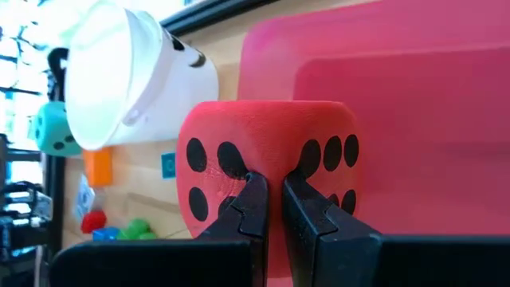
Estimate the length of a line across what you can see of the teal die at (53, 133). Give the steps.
Actual size ≈ 9.9 cm
Edges: (43, 105), (62, 156)
Size in pixels = sqrt((62 - 43)^2 + (156 - 105)^2) = 54 px
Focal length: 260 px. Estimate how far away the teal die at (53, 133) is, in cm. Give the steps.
Distance from the camera = focal length * actual size / size in pixels = 260 * 9.9 / 54 = 47.7 cm
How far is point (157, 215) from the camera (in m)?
0.377
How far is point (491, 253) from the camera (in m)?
0.036
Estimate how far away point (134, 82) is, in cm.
21.0
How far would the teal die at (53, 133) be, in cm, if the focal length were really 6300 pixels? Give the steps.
Distance from the camera = focal length * actual size / size in pixels = 6300 * 9.9 / 54 = 1155.0 cm
